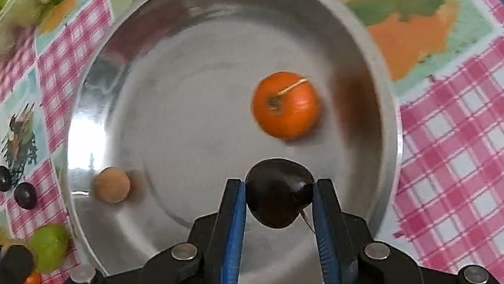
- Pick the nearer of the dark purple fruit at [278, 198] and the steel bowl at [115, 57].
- The dark purple fruit sits closer.
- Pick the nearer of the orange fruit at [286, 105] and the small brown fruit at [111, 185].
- The orange fruit sits closer.
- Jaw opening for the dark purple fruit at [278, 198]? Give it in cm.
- Something like 2.6 centimetres.
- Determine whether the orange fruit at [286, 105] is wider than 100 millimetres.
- No.
